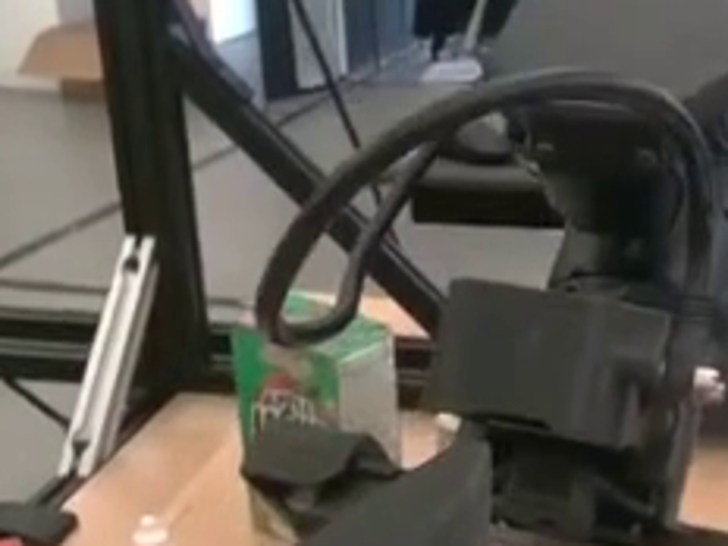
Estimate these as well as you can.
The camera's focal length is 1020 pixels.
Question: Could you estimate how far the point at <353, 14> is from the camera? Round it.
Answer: ~562 cm

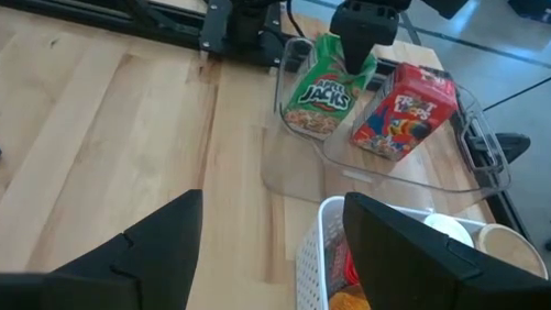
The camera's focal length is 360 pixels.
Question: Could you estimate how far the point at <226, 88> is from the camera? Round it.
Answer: ~49 cm

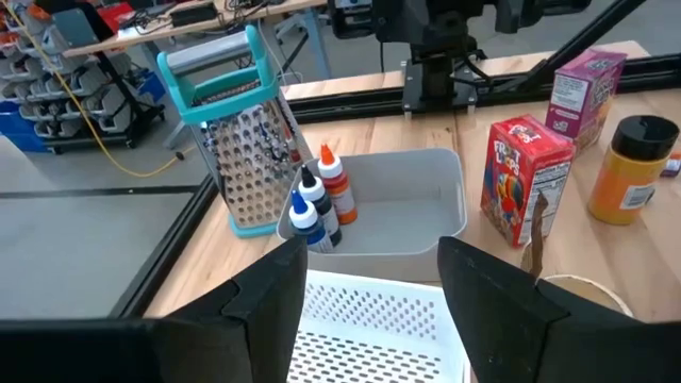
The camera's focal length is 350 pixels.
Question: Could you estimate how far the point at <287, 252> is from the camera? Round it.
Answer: ~9 cm

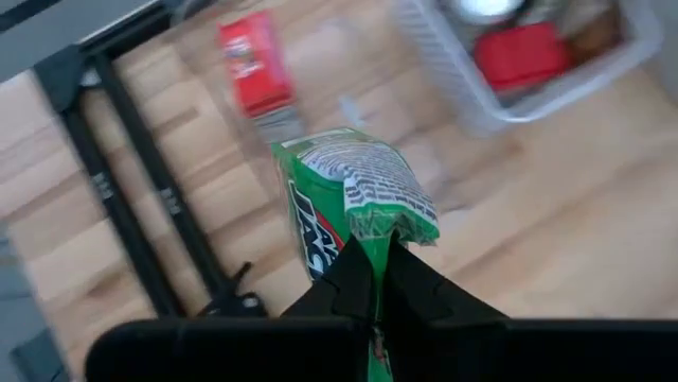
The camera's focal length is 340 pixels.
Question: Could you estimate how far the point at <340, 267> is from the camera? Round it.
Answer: ~8 cm

